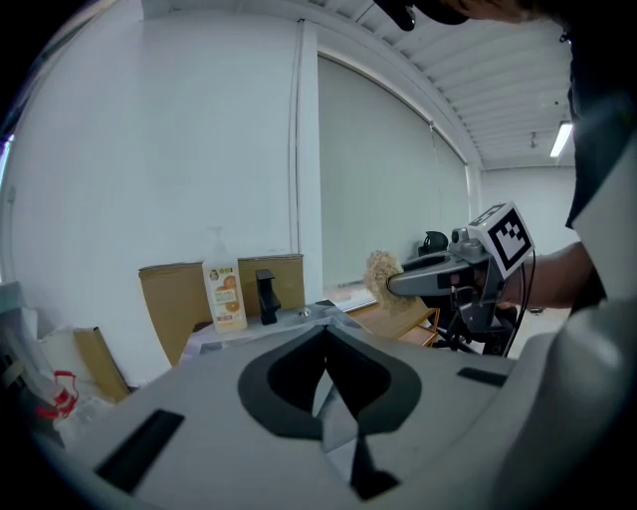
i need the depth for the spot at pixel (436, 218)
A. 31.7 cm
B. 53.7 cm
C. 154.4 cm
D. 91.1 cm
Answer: C. 154.4 cm
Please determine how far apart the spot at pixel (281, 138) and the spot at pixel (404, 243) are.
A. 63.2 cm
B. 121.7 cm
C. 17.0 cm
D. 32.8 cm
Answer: B. 121.7 cm
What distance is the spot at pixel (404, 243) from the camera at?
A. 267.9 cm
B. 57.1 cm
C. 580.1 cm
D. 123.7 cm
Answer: D. 123.7 cm
